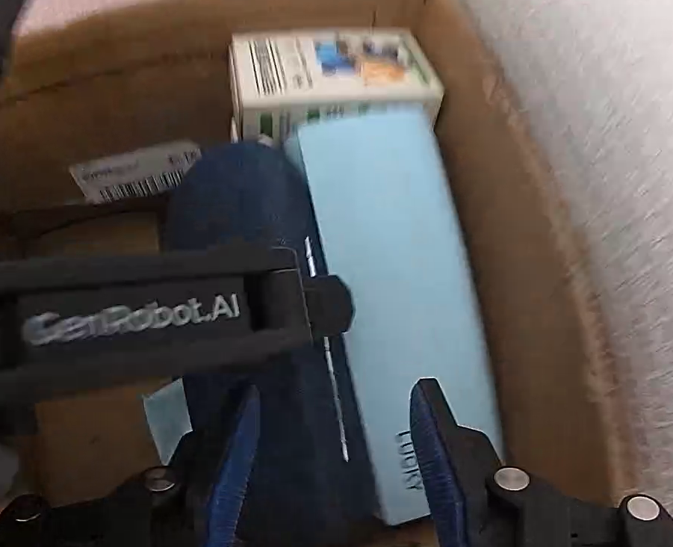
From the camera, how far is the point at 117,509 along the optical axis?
0.066 meters

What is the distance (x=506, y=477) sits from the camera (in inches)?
3.03

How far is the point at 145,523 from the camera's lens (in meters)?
0.064

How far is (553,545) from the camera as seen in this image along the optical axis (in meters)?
0.058

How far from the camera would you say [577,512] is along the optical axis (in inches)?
2.69
